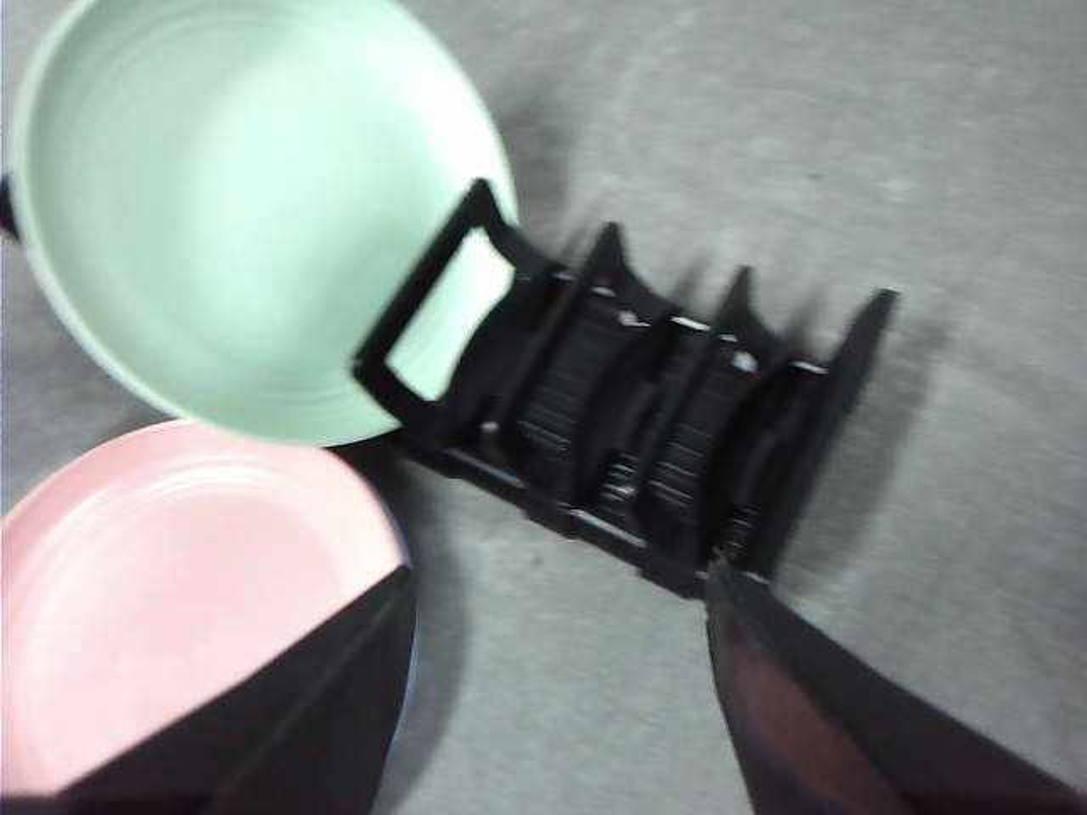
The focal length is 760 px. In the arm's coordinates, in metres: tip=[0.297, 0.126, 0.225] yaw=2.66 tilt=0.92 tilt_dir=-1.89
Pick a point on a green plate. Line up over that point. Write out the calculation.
Green plate: at (221, 204)
Where the gripper would land: (666, 744)
Error right in the picture ≈ -0.160 m
Error up in the picture ≈ 0.195 m
Picture right, in the arm's axes = (cos(yaw), sin(yaw)) = (cos(2.66), sin(2.66)) = (-0.886, 0.463)
Picture up, in the arm's axes = (-sin(yaw), cos(yaw)) = (-0.463, -0.886)
Move = error right × picture right + error up × picture up = -0.160 × (-0.886, 0.463) + 0.195 × (-0.463, -0.886) = (0.051, -0.247) m
Target = tip + move = (0.297, 0.126) + (0.051, -0.247) = (0.348, -0.121) m
Length of the move = √(0.051² + (-0.247)²) = 0.252 m
Lined up before moving (within 0.02 m)? 0.252 ≥ 0.02, so no
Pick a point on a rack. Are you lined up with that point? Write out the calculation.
Rack: at (664, 425)
Where the gripper would land: (666, 744)
Error right in the picture ≈ 0.012 m
Error up in the picture ≈ 0.091 m
Picture right, in the arm's axes = (cos(yaw), sin(yaw)) = (cos(2.66), sin(2.66)) = (-0.886, 0.463)
Picture up, in the arm's axes = (-sin(yaw), cos(yaw)) = (-0.463, -0.886)
Move = error right × picture right + error up × picture up = 0.012 × (-0.886, 0.463) + 0.091 × (-0.463, -0.886) = (-0.053, -0.075) m
Target = tip + move = (0.297, 0.126) + (-0.053, -0.075) = (0.244, 0.051) m
Length of the move = √((-0.053)² + (-0.075)²) = 0.092 m
Lined up (within 0.02 m)? 0.092 ≥ 0.02, so no
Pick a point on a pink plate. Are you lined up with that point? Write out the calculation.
Pink plate: at (170, 593)
Where the gripper would land: (666, 744)
Error right in the picture ≈ -0.218 m
Error up in the picture ≈ 0.065 m
Picture right, in the arm's axes = (cos(yaw), sin(yaw)) = (cos(2.66), sin(2.66)) = (-0.886, 0.463)
Picture up, in the arm's axes = (-sin(yaw), cos(yaw)) = (-0.463, -0.886)
Move = error right × picture right + error up × picture up = -0.218 × (-0.886, 0.463) + 0.065 × (-0.463, -0.886) = (0.163, -0.159) m
Target = tip + move = (0.297, 0.126) + (0.163, -0.159) = (0.460, -0.033) m
Length of the move = √(0.163² + (-0.159)²) = 0.228 m
Lined up (within 0.02 m)? 0.228 ≥ 0.02, so no
